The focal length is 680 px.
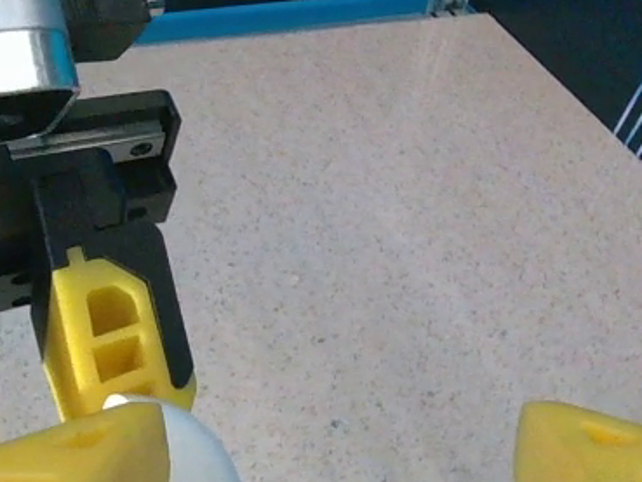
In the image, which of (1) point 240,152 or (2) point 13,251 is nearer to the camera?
(2) point 13,251

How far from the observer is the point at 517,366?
50.8 cm

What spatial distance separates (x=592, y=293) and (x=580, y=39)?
1.073 ft

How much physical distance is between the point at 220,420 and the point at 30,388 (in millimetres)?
123

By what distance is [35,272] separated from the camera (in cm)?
17.4

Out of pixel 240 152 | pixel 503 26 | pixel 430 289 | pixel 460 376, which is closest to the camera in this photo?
pixel 460 376

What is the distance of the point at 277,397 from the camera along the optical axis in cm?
46.7

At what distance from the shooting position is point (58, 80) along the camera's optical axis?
101mm

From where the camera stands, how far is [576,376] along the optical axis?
50.9 centimetres

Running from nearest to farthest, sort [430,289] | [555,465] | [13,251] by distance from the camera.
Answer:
[555,465]
[13,251]
[430,289]

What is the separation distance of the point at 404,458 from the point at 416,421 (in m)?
0.028

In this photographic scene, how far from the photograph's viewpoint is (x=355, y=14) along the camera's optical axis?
0.866m

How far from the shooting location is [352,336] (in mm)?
507

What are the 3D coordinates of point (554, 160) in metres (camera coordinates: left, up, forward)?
(-0.235, 0.081, 0.678)

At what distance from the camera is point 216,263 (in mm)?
537

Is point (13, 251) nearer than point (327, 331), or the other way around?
point (13, 251)

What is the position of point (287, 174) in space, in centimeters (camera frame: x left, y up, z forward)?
(3.0, 6.0, 61.3)

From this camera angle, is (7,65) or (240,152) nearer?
(7,65)

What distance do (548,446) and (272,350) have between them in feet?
1.365

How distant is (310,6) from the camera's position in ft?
2.744

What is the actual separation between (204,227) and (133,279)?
1.335 feet

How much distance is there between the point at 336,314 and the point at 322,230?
0.084m

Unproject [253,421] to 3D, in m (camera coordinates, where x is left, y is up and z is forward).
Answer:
(0.044, -0.117, 0.454)
